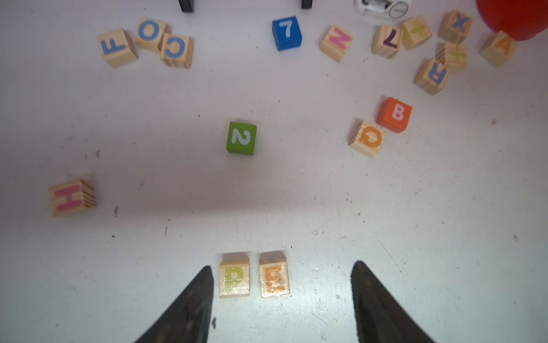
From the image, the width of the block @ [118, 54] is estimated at 3 centimetres.
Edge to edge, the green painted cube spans 3 centimetres.
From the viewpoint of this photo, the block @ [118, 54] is 21 centimetres away.
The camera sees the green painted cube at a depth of 21 centimetres.
